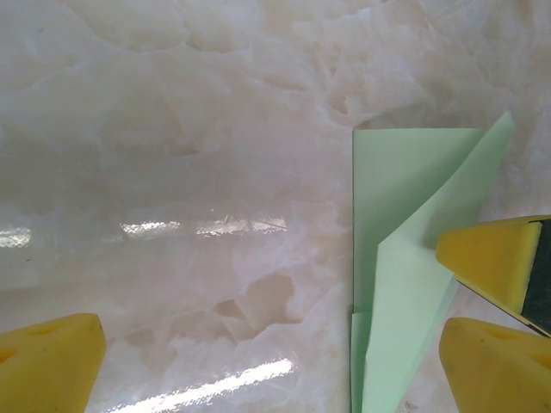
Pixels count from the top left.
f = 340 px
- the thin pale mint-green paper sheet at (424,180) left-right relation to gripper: Right.
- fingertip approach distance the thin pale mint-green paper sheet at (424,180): 5.1 in.
